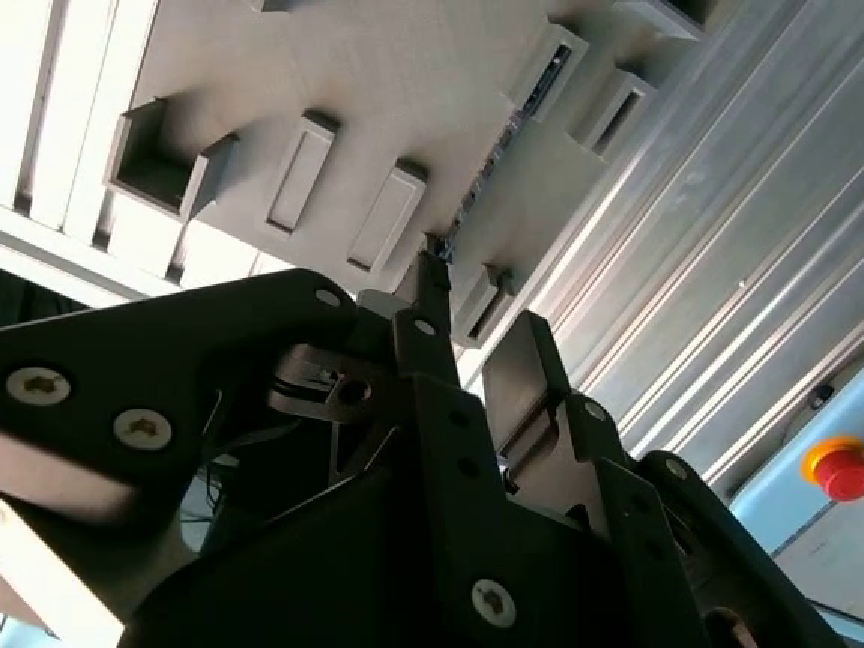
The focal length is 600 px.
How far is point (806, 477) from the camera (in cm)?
34.8
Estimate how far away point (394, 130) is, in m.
0.278
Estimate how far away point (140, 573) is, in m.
0.067
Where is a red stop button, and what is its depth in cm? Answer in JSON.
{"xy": [846, 471], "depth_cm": 32.6}
